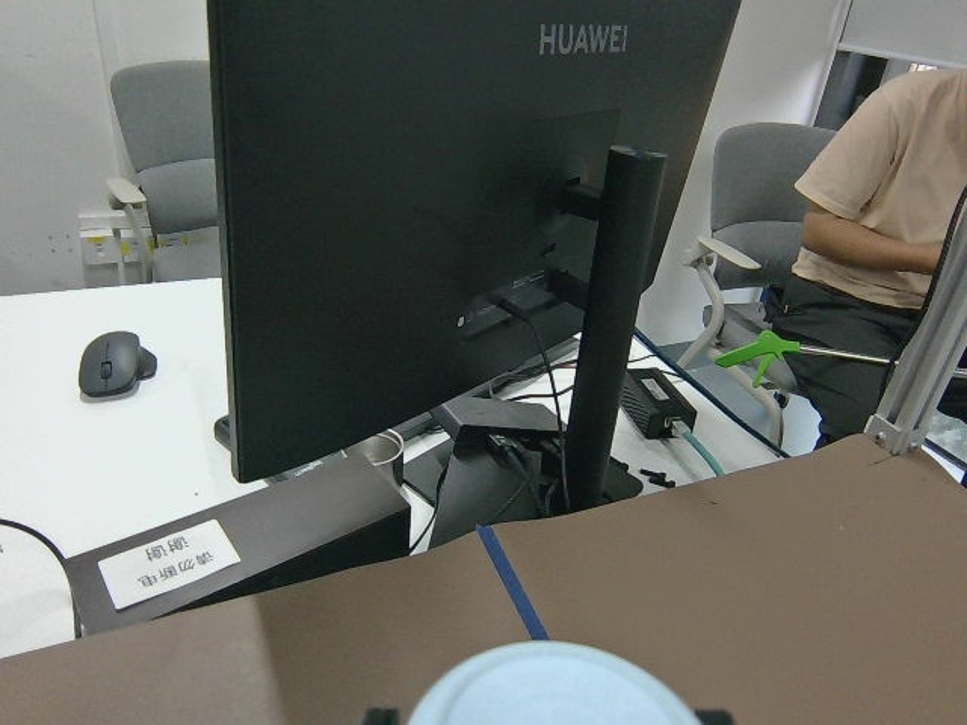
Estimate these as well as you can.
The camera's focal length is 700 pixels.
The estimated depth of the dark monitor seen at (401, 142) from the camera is 39.9 centimetres.
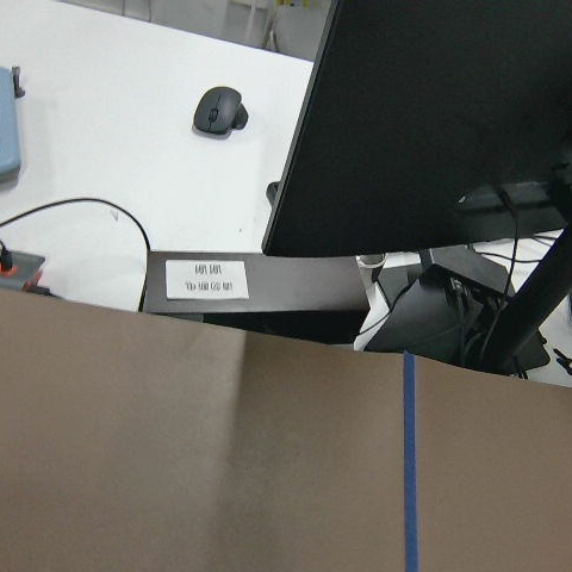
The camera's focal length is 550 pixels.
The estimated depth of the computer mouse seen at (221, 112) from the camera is 80.5 centimetres.
